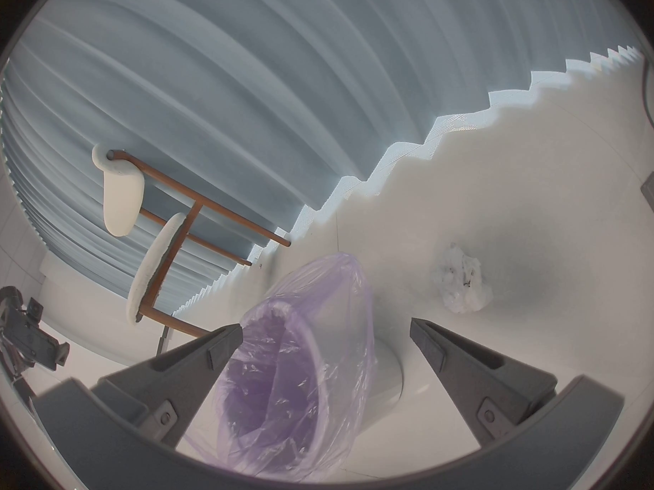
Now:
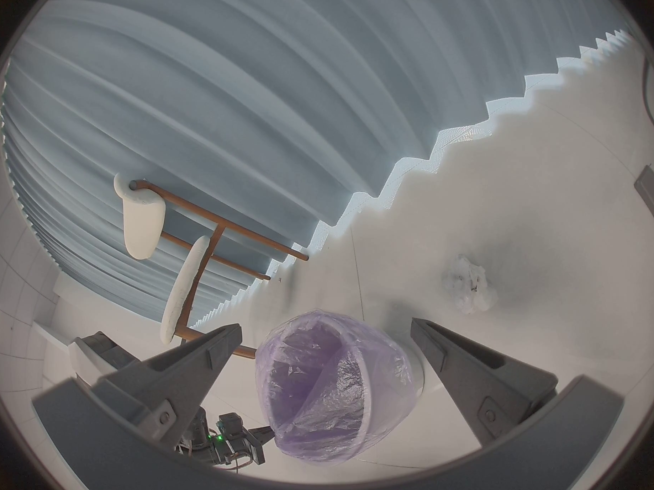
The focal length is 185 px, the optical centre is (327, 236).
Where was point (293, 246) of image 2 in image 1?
[276, 230]
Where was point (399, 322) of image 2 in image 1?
[383, 318]
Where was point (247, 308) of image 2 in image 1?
[227, 294]
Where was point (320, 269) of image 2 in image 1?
[300, 256]
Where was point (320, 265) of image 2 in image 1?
[300, 251]
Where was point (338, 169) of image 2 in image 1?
[326, 149]
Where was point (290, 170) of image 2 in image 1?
[274, 146]
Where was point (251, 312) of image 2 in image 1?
[231, 298]
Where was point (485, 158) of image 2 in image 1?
[484, 147]
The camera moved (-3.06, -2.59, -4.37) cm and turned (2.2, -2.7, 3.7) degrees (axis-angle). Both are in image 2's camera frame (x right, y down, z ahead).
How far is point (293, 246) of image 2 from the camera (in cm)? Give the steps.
Same point in image 1: (276, 230)
Lens distortion: small
With the camera's turn undone = (276, 230) rotated by (-2.2, 2.7, -3.7) degrees = (285, 240)
Shift in x = 285 − 293 = -8 px, too small to triangulate
Estimated depth ≈ 86.2 cm
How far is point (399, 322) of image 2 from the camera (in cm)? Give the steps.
Same point in image 1: (383, 318)
Lens distortion: too large to triangulate
Estimated depth ≈ 40.7 cm
